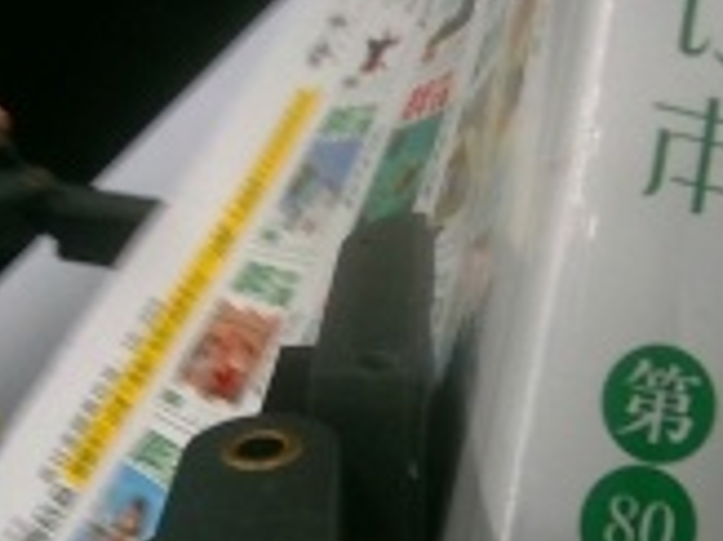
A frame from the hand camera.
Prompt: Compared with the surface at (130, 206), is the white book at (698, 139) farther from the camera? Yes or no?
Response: No.

